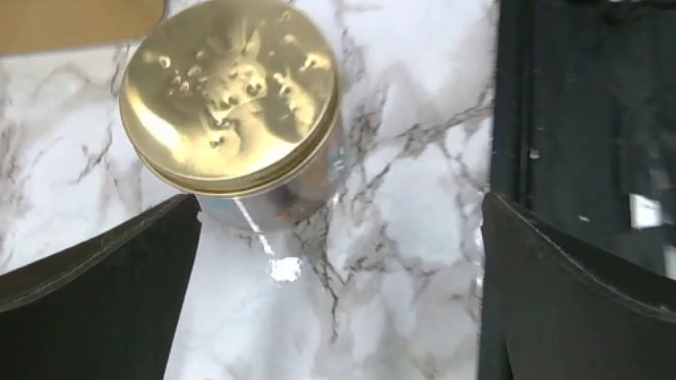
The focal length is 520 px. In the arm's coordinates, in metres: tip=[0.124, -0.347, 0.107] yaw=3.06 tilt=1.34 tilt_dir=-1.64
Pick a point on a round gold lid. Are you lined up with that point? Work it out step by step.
Round gold lid: pixel (229, 95)
Spot straight below the gripper: (352, 274)
Offset right in the image ≈ -0.042 m
Offset up in the image ≈ 0.050 m
Image right, in the arm's axes = (cos(yaw), sin(yaw)) = (cos(3.06), sin(3.06)) = (-0.997, 0.082)
Image up, in the arm's axes = (-sin(yaw), cos(yaw)) = (-0.082, -0.997)
Move = offset right × image right + offset up × image up = -0.042 × (-0.997, 0.082) + 0.050 × (-0.082, -0.997) = (0.038, -0.053) m
Goal = tip + move = (0.124, -0.347) + (0.038, -0.053) = (0.162, -0.400) m
Length of the move = √(0.038² + (-0.053)²) = 0.065 m
Lined up (within 0.02 m)? 0.065 ≥ 0.02, so no
